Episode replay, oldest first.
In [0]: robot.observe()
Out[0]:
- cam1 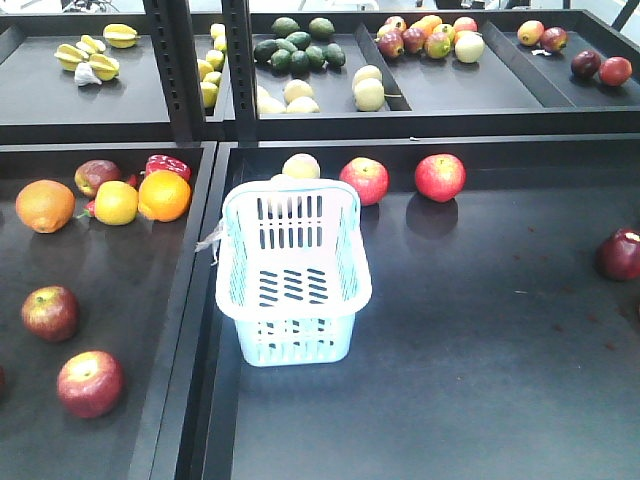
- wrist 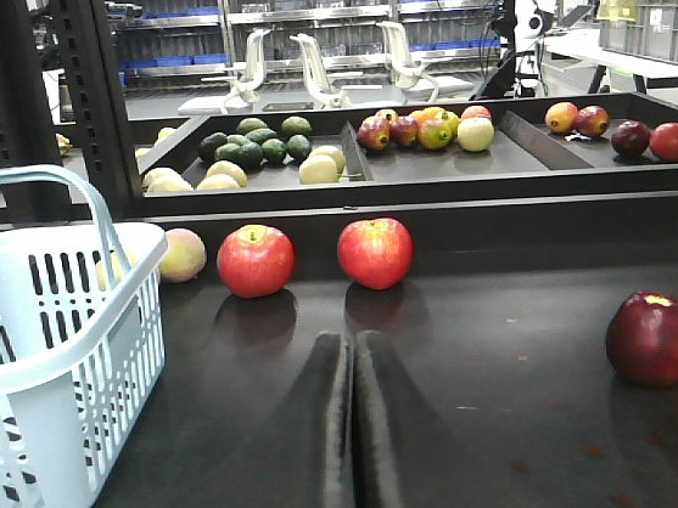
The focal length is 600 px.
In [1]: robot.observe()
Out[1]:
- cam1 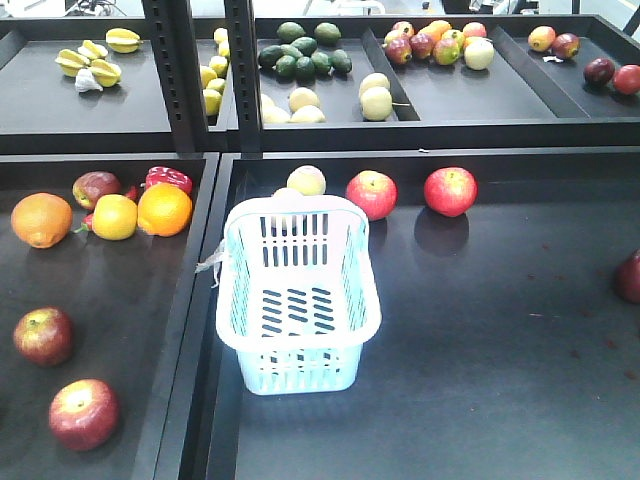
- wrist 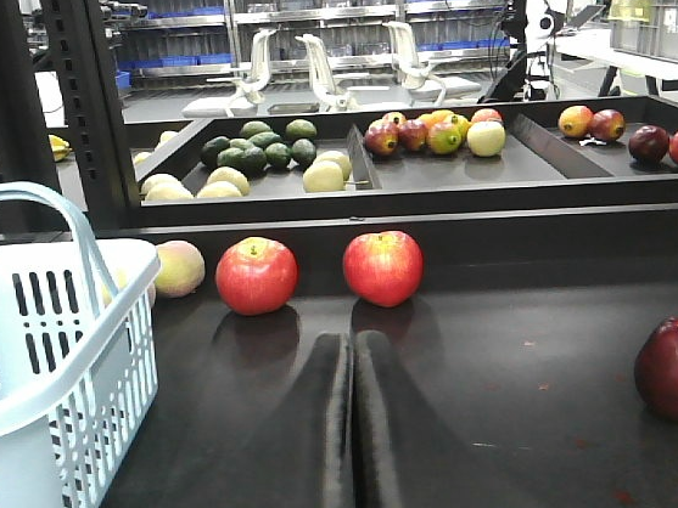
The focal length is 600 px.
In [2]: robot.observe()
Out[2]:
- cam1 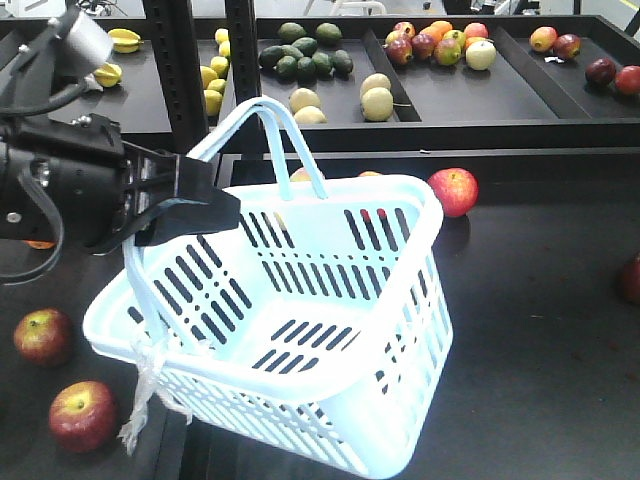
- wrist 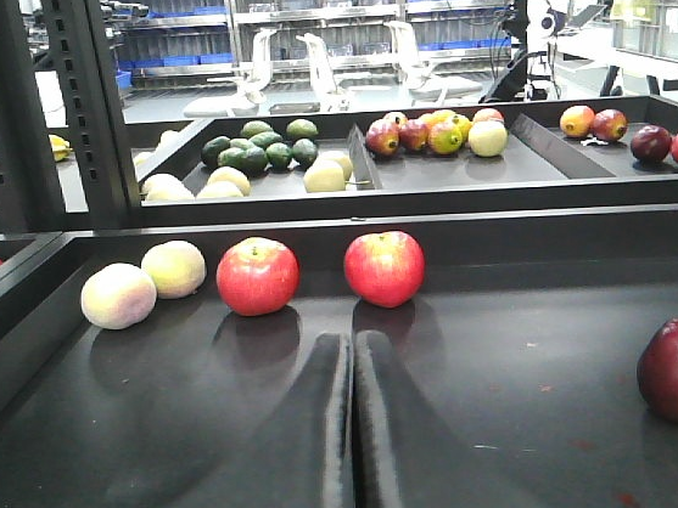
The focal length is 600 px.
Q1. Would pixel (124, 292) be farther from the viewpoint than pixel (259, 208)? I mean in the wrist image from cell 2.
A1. no

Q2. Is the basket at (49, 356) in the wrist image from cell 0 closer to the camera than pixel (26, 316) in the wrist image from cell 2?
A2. yes

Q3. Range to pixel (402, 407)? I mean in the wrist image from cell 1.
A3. approximately 0.088 m

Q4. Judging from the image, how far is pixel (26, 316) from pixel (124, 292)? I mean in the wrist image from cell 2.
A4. approximately 0.129 m

